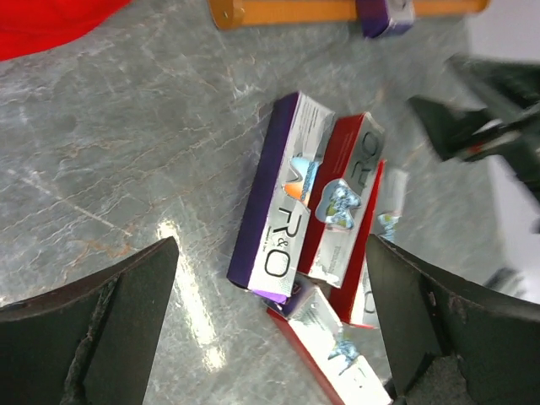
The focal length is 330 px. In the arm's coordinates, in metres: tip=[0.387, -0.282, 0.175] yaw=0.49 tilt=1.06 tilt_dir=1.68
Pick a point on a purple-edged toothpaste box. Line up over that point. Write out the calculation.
Purple-edged toothpaste box: pixel (267, 251)
Where the gripper would land: (170, 236)
Error right in the picture ~ 0.072 m
Error up in the picture ~ -0.014 m
Picture right, in the arm's axes = (cos(yaw), sin(yaw)) = (cos(0.49), sin(0.49)) = (0.882, 0.471)
Picture up, in the arm's axes = (-sin(yaw), cos(yaw)) = (-0.471, 0.882)
Move = error right * picture right + error up * picture up = 0.072 * (0.882, 0.471) + (-0.014) * (-0.471, 0.882) = (0.070, 0.022) m
New position = tip + move = (0.387, -0.282) + (0.070, 0.022) = (0.457, -0.260) m
Distance to move = sqrt(0.070**2 + 0.022**2) = 0.073 m
Already lined up (within 0.02 m)? 0.073 >= 0.02, so no
